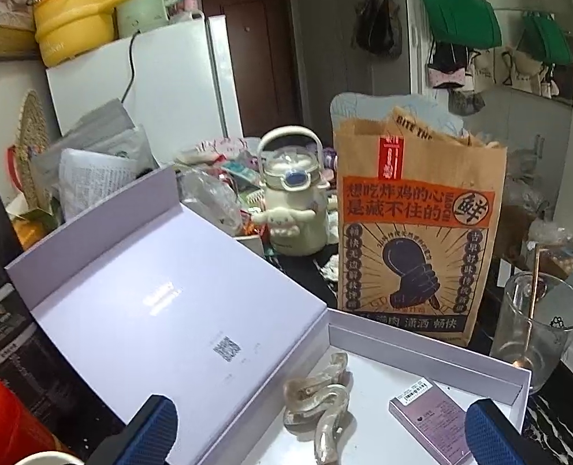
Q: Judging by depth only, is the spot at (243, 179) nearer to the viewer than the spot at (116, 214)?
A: no
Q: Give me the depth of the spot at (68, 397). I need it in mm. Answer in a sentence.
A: That's 311 mm.
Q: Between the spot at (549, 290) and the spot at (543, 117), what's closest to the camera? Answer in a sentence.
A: The spot at (549, 290) is closest.
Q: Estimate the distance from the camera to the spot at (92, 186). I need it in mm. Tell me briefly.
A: 471 mm, roughly.
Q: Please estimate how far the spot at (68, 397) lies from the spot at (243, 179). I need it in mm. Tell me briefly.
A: Best guess: 554 mm.
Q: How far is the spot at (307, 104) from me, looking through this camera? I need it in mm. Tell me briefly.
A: Roughly 3717 mm.
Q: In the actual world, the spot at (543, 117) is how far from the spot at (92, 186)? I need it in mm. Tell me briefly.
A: Looks like 2270 mm.
